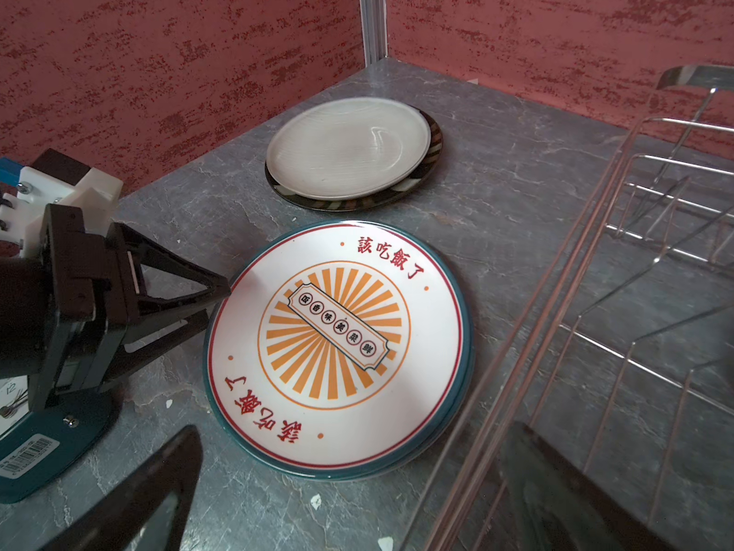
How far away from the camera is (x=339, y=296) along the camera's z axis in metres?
0.269

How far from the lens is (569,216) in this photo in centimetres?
31.9

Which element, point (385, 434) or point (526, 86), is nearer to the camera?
point (385, 434)

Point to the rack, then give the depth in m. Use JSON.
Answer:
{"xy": [627, 267], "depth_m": 0.279}

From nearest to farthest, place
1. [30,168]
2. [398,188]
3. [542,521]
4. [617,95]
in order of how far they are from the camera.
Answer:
[542,521], [30,168], [398,188], [617,95]

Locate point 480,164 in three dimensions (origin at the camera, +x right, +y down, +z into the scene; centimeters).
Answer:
(13.6, -12.6, 38.1)

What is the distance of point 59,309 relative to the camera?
0.126 m

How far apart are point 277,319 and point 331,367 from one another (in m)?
0.064

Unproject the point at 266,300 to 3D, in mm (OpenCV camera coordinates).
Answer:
(-90, 20, 270)

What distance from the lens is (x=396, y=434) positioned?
0.631ft

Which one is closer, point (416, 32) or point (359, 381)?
point (359, 381)

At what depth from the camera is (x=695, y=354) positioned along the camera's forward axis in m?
0.233

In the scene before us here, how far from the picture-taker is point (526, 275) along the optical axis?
0.933 feet

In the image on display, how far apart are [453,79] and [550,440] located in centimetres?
50.8

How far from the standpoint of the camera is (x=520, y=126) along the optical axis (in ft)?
1.366

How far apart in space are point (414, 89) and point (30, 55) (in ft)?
1.672

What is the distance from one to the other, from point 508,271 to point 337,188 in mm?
196

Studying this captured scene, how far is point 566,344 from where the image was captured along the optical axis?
0.799 ft
